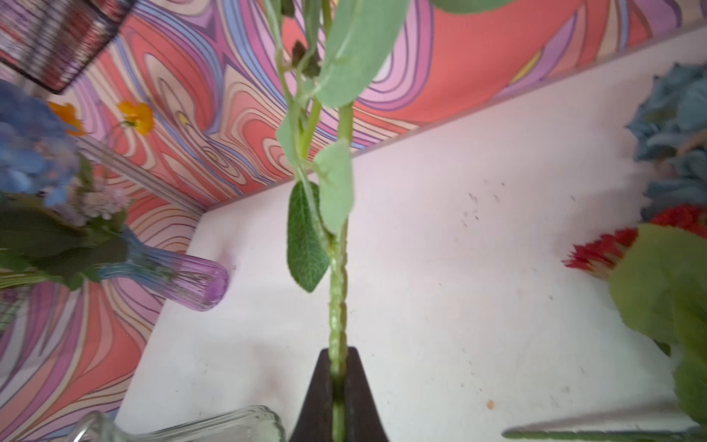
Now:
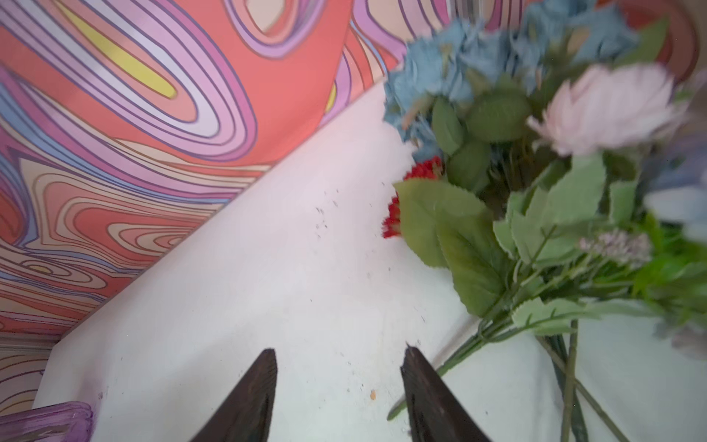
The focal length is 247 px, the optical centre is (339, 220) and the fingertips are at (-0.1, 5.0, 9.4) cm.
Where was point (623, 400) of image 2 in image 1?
out of view
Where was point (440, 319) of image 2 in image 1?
[608, 384]
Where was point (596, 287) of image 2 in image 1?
out of view
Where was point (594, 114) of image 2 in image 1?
out of view
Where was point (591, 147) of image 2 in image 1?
out of view
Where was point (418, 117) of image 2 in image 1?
[704, 147]
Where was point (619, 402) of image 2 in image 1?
out of view
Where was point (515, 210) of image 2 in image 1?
out of view
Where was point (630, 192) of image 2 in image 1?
out of view
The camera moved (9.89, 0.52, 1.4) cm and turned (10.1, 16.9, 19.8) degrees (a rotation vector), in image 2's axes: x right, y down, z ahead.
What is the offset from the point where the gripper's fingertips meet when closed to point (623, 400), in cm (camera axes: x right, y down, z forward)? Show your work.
Same point in image 1: out of view, so can't triangulate
Depth by eye ≈ 16.3 cm
Right of the camera ≈ 18.8 cm
Down from the camera ≈ 11.1 cm
Offset = (right, down, depth) - fingertips = (18.8, 11.1, 16.3) - (-0.1, 5.0, 9.4) = (18.9, 6.1, 6.9) cm
Would the fingertips close on that exact spot? no
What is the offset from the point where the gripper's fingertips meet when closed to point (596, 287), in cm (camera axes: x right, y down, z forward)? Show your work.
Same point in image 1: out of view, so can't triangulate
Depth by eye ≈ 14.9 cm
Right of the camera ≈ 15.6 cm
Down from the camera ≈ 3.8 cm
Offset = (right, down, depth) - fingertips = (15.6, 3.8, 14.9) - (-0.1, 5.0, 9.4) = (15.7, -1.2, 5.5) cm
Would the fingertips close on that exact spot? no
